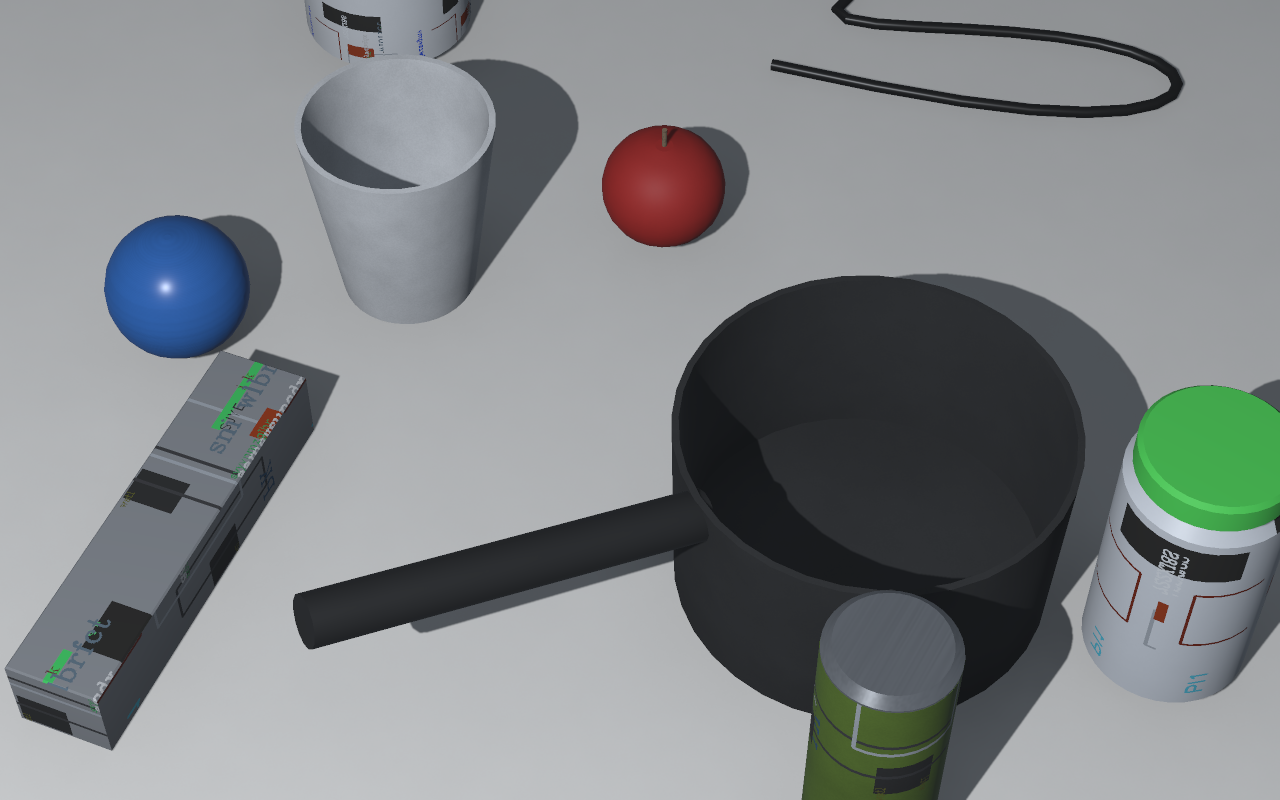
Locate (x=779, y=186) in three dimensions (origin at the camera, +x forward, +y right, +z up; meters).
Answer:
(1.208, 0.070, 0.108)

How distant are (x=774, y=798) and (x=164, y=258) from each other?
36.8 cm

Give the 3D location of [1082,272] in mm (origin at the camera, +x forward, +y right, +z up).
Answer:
(1171, 216, 62)

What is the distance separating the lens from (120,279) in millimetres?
1090

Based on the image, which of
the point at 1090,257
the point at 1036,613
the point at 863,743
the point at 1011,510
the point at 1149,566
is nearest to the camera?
the point at 863,743

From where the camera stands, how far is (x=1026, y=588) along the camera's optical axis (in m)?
0.97

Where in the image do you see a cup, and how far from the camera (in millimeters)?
(400,147), 1150 millimeters

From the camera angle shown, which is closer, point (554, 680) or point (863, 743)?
point (863, 743)

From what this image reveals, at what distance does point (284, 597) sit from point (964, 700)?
29.6 cm

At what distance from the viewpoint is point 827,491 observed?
1078 millimetres

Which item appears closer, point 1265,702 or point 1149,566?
point 1149,566

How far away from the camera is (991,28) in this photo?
1.28 meters

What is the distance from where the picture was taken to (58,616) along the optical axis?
990 millimetres

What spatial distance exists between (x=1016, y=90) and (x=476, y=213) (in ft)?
1.04

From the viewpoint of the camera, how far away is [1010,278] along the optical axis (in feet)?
3.83

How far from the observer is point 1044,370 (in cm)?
101.3

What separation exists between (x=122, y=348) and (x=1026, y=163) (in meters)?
0.46

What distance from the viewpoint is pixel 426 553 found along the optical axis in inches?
41.72
